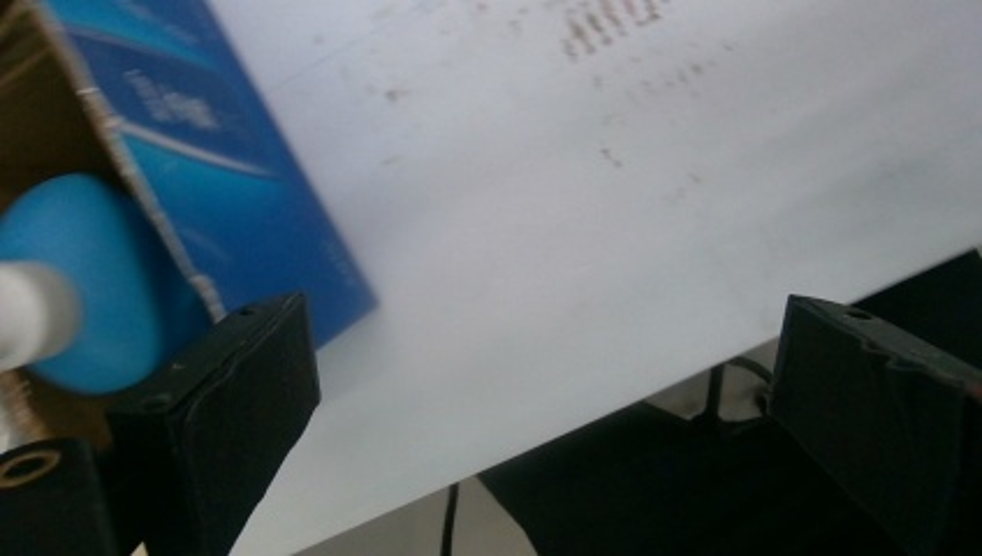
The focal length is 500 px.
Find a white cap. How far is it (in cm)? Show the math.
Location: (38, 297)
Endpoints: (40, 265), (40, 357)
Size in pixels = 357 - 265 = 92 px
Real size ~ 3.0 cm
Depth = focal length * real size / size in pixels = 500 * 3.0 / 92 = 16.3 cm
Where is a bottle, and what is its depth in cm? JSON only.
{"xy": [103, 311], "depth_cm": 17.3}
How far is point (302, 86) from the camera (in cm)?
32.5
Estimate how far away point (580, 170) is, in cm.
32.8
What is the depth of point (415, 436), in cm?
35.7
